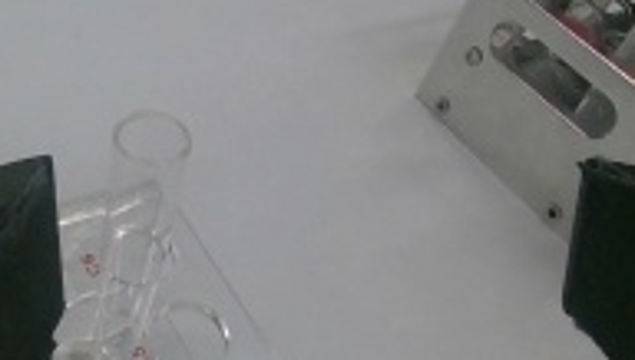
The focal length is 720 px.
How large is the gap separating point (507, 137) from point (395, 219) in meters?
0.070

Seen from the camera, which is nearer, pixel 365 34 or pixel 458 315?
pixel 458 315

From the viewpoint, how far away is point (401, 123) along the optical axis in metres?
0.342

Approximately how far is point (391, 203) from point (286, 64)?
0.294 ft

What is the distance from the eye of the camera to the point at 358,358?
24.5 cm

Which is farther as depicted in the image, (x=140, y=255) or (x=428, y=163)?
(x=428, y=163)

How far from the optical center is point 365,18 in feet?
1.300

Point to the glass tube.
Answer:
(140, 213)

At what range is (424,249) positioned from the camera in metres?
0.291

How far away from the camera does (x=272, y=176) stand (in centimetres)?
29.1

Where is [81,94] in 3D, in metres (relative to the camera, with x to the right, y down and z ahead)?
(-0.097, -0.035, 0.287)

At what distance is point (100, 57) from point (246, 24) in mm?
81

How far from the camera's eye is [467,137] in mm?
343

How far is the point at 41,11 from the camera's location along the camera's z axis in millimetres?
314

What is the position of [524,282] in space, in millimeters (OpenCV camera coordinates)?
(81, 41, 295)

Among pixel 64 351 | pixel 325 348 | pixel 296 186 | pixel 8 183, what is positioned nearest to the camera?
pixel 8 183

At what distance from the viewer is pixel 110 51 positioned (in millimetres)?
311

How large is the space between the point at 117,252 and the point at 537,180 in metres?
0.218
